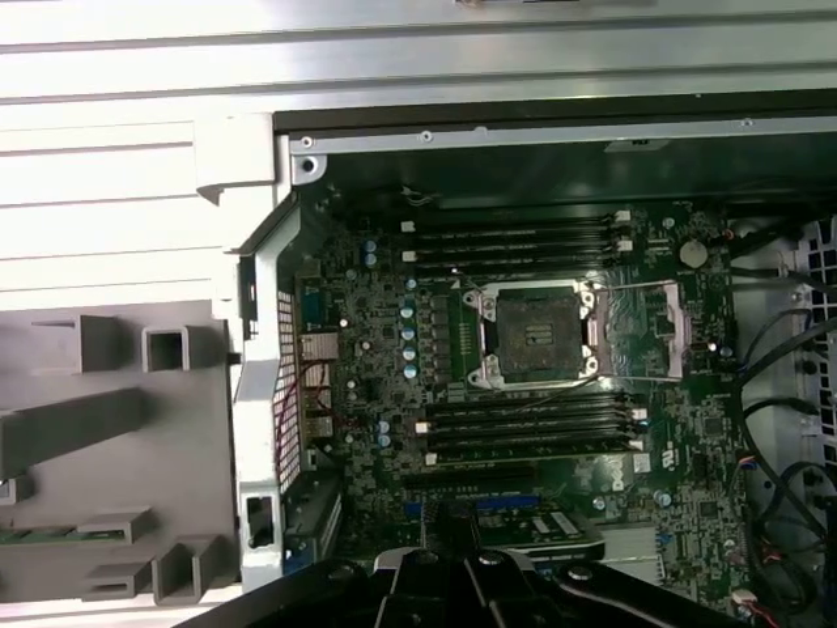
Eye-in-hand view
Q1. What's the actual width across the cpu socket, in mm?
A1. 87

